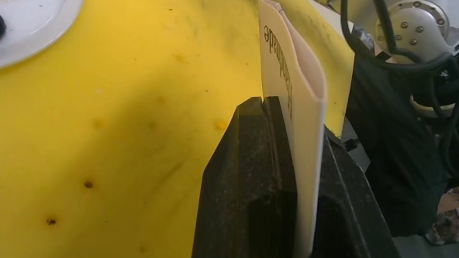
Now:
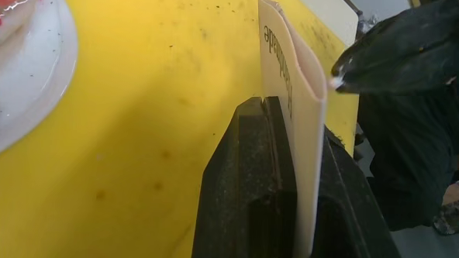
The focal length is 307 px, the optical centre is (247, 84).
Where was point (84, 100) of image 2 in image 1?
[86, 40]
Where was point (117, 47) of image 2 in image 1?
[120, 1]
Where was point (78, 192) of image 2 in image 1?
[77, 114]
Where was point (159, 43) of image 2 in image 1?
[159, 4]
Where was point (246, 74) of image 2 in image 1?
[242, 44]
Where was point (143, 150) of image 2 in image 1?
[139, 90]
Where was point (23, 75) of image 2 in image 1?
[32, 5]
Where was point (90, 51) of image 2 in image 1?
[94, 0]
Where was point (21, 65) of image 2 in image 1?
out of view
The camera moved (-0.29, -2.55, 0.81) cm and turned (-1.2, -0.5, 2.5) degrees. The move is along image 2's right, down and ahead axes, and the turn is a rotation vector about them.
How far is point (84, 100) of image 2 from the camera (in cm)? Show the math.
Same point in image 1: (86, 40)
Lens distortion: small
With the camera's turn undone = (86, 40) rotated by (1.2, 0.5, -2.5) degrees = (87, 41)
Disparity in y = 41 - 100 = -59 px
Pixels from centre = 41 - 84 = -43 px
Depth = (focal length · move down - pixels from centre · move ahead) / disparity = (307 · (-2.55) - (-43) · 0.81) / (-59) = (-782.85 - (-34.83)) / (-59) = -748.02 / (-59) = 12.7 cm
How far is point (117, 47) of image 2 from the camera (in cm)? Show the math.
Same point in image 1: (120, 1)
Lens distortion: small
With the camera's turn undone = (120, 1) rotated by (1.2, 0.5, -2.5) degrees = (119, 0)
Disparity in y = 0 - 47 = -47 px
Pixels from centre = 0 - 84 = -84 px
Depth = (focal length · move down - pixels from centre · move ahead) / disparity = (307 · (-2.55) - (-84) · 0.81) / (-47) = (-782.85 - (-68.04)) / (-47) = -714.81 / (-47) = 15.2 cm
